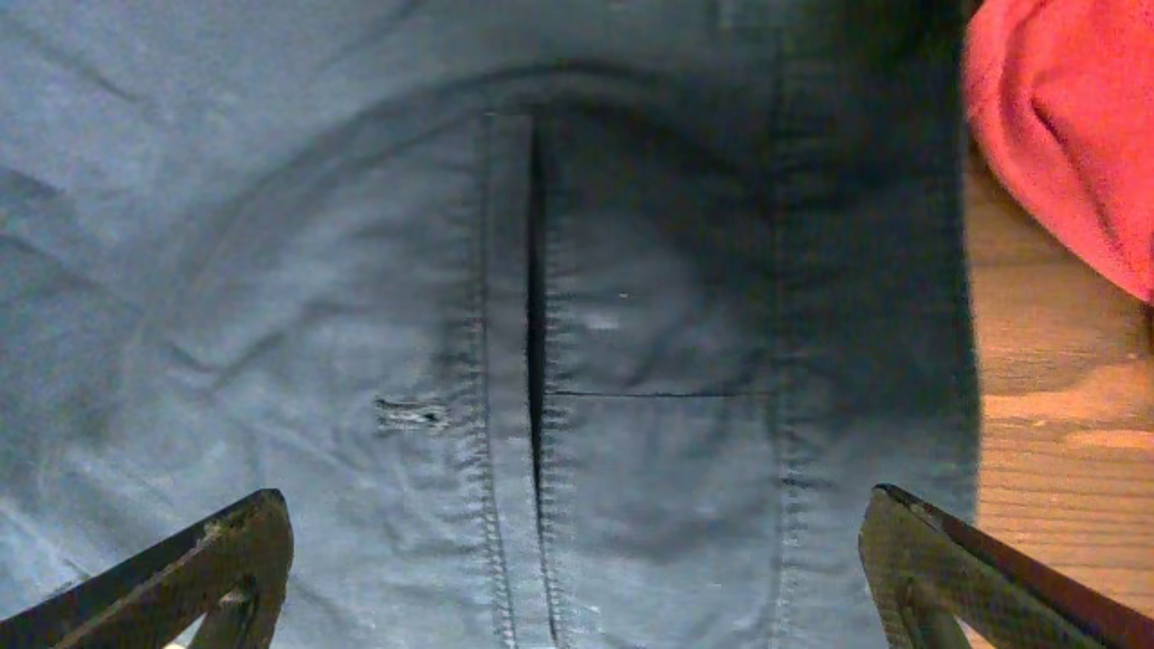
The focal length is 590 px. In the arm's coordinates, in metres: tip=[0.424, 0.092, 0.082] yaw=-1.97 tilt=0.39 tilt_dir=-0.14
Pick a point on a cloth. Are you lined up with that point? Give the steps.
Cloth: at (1059, 54)
Where the gripper would land: (602, 417)
Offset right in the picture ≈ 0.121 m
Offset up in the picture ≈ 0.103 m
Picture right, in the arm's axes = (cos(yaw), sin(yaw)) = (cos(-1.97), sin(-1.97)) = (-0.389, -0.921)
Picture up, in the arm's axes = (-sin(yaw), cos(yaw)) = (0.921, -0.389)
Move = offset right × picture right + offset up × picture up = 0.121 × (-0.389, -0.921) + 0.103 × (0.921, -0.389) = (0.048, -0.152) m
Target = tip + move = (0.424, 0.092) + (0.048, -0.152) = (0.472, -0.060) m
Length of the move = √(0.048² + (-0.152)²) = 0.159 m
Lined up (within 0.02 m)? 0.159 ≥ 0.02, so no
